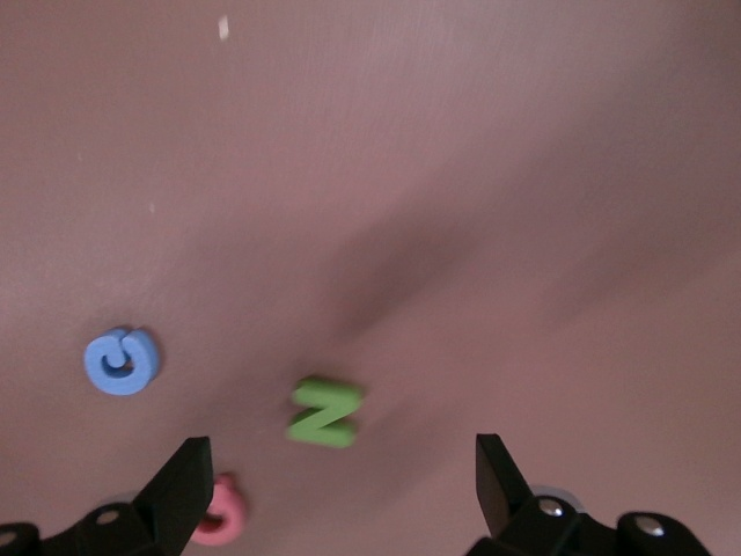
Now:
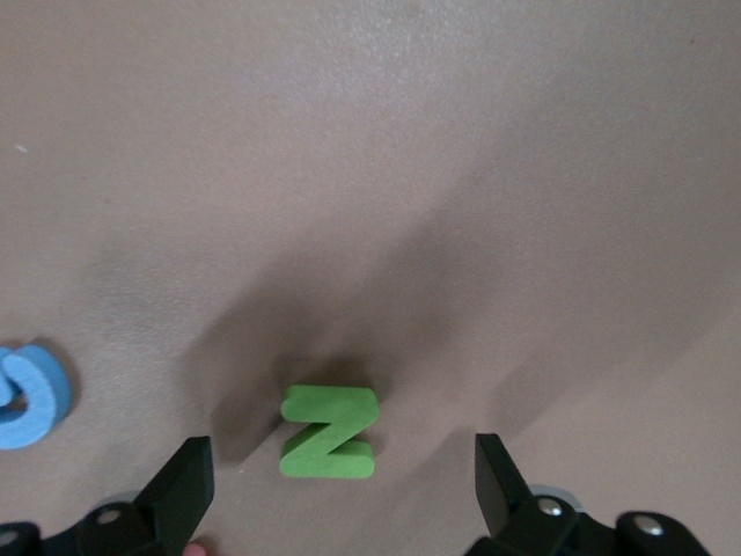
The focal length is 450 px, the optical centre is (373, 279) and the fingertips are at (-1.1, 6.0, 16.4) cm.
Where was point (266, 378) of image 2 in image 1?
[294, 363]
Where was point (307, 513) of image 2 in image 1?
[302, 466]
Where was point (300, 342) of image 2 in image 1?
[327, 334]
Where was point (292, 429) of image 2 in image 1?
[297, 409]
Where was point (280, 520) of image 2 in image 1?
[283, 468]
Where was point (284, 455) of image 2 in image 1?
[289, 426]
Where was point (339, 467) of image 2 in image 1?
[327, 437]
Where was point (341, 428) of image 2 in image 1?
[331, 413]
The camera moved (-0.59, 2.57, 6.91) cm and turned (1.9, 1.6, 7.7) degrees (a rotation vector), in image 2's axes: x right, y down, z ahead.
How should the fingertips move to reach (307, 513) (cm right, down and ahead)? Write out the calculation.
Match in image 1: (302, 466)
Lens distortion: small
Without the rotation = (302, 466) rotated by (-1.9, -1.6, -7.7) degrees = (315, 493)
Disparity in y = 493 − 513 = -20 px
Pixels from centre = 493 − 279 = 214 px
Depth = (focal length × move down − pixels from centre × move ahead) ÷ disparity = (450 × 2.57 − 214 × 6.91) ÷ (-20) = (1156.5 − 1478.74) ÷ (-20) = -322.24 ÷ (-20) = 16.1 cm
Right of the camera = (x − centre x) × depth ÷ focal length = (307 − 373) × 16.1 ÷ 450 = -2.4 cm
Down from the camera = (y − centre y) × depth ÷ focal length = (513 − 279) × 16.1 ÷ 450 = 8.4 cm
From the fingertips = (right, down, depth) − fingertips = (-2.4, 8.4, 16.1) − (-1.1, 6.0, 16.4) = (-1.3, 2.4, -0.3) cm
Between the fingers? no
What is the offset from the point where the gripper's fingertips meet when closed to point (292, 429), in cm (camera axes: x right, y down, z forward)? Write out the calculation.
Match in image 1: (297, 409)
Lens distortion: small, but the shift is too small to rely on once the turn is undone
Depth by eye ≈ 15.1 cm
Right of the camera = (x − centre x) × depth ÷ focal length = (292 − 373) × 15.1 ÷ 450 = -2.7 cm
Down from the camera = (y − centre y) × depth ÷ focal length = (429 − 279) × 15.1 ÷ 450 = 5.0 cm
From the fingertips = (right, down, depth) − fingertips = (-2.7, 5.0, 15.1) − (-1.1, 6.0, 16.4) = (-1.6, -1.0, -1.3) cm
Between the fingers? maybe
